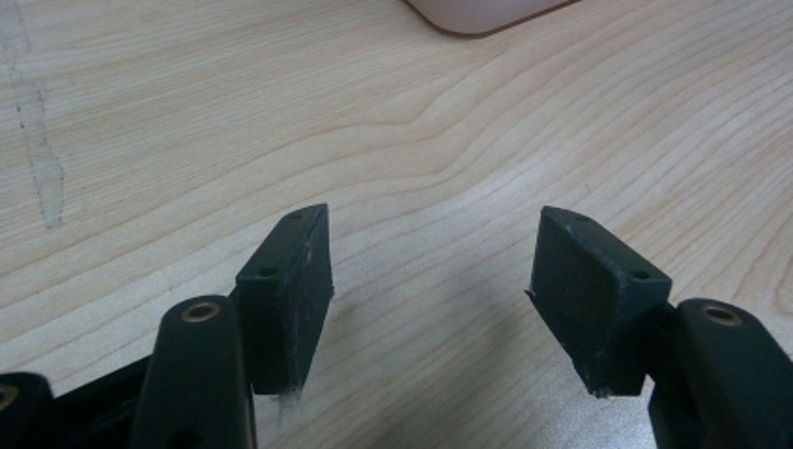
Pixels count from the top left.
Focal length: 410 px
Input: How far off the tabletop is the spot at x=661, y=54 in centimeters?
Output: Its height is 0.0 centimeters.
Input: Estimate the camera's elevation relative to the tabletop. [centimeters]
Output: It's 11.1 centimeters up.
